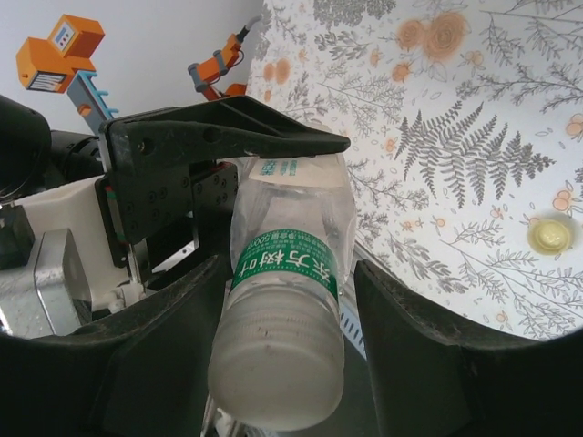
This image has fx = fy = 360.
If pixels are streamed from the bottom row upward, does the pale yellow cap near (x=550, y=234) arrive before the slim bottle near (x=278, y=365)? No
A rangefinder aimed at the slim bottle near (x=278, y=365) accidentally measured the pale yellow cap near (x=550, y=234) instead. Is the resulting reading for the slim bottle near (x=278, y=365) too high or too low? Too high
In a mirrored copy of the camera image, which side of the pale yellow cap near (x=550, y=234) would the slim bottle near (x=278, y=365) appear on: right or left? Right
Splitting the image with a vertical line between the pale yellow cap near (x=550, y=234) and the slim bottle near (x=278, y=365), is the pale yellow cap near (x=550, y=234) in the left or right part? Right
